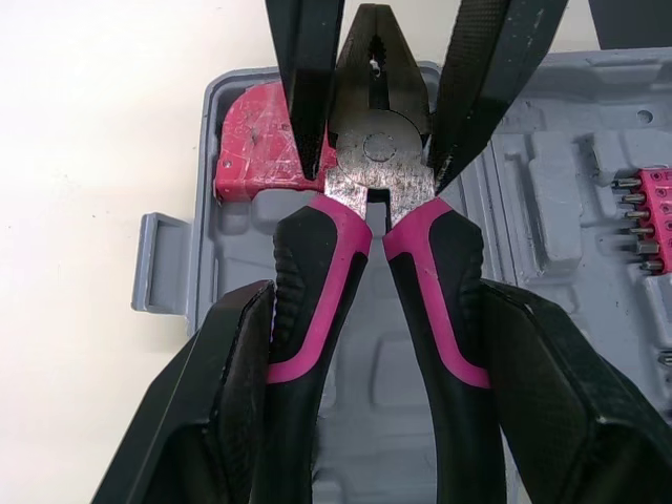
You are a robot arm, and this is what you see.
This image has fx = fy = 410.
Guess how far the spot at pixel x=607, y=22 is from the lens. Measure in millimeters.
221 millimeters
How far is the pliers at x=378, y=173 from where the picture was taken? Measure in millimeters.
97 millimeters
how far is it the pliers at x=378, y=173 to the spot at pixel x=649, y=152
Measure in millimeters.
152 millimeters
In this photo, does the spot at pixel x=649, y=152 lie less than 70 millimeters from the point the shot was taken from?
no
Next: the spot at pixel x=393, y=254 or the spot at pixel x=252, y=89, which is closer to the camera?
the spot at pixel x=393, y=254
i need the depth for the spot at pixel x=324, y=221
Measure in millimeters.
91 millimeters
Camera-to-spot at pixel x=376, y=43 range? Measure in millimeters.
106 millimeters
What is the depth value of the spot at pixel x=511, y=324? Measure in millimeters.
81 millimeters
